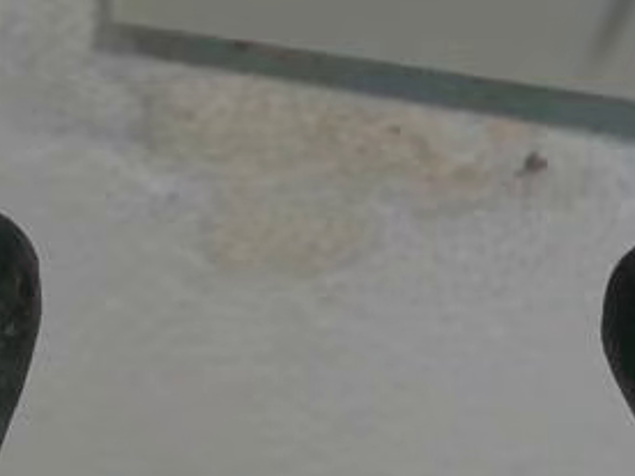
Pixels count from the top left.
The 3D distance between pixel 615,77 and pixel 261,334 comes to 0.102 m.
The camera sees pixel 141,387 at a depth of 0.242 m.
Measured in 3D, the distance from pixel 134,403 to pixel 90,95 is 0.089 m.
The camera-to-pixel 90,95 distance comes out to 0.193 m.
